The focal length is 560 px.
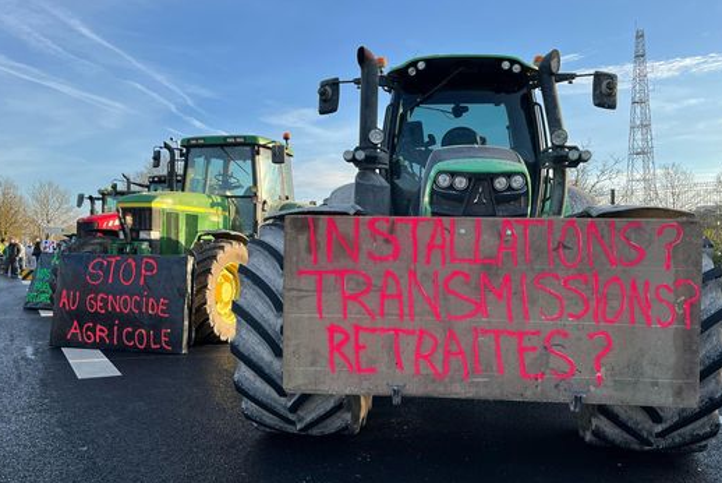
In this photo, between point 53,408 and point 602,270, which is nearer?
point 602,270

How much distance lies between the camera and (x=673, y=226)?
8.03ft

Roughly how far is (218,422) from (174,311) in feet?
9.22

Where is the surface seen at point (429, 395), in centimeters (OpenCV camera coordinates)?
(32, 72, 260)

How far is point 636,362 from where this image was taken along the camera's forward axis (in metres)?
2.44

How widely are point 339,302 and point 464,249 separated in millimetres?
631

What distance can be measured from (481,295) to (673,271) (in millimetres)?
847

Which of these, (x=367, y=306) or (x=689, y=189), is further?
(x=689, y=189)

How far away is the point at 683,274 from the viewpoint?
243cm

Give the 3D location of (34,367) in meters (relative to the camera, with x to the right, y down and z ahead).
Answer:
(-3.38, 1.31, 5.88)

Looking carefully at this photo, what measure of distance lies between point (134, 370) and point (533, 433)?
404cm

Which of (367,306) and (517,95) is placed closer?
(367,306)

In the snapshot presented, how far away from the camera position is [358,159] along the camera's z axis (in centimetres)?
410

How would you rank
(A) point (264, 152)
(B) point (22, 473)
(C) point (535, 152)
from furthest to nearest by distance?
1. (A) point (264, 152)
2. (C) point (535, 152)
3. (B) point (22, 473)

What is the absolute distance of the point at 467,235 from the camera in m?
2.55

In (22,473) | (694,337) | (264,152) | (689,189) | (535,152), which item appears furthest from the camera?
(689,189)

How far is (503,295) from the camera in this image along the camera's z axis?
252 cm

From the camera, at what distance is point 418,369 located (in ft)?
8.42

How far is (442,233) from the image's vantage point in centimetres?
256

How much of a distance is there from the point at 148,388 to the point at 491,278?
3720mm

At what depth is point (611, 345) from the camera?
245 centimetres

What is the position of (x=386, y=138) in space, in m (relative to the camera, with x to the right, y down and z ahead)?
(0.20, -0.79, 4.35)

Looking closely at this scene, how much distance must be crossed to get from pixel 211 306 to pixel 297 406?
429 centimetres
